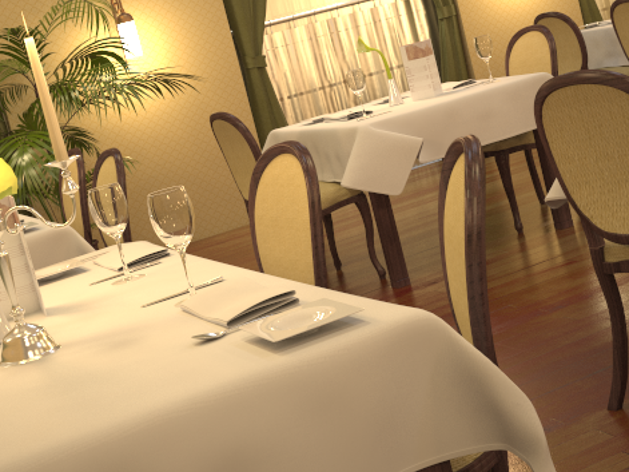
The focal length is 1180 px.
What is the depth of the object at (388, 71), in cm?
580.5
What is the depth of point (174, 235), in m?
2.31
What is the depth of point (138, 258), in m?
3.08
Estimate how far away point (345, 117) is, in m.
5.75
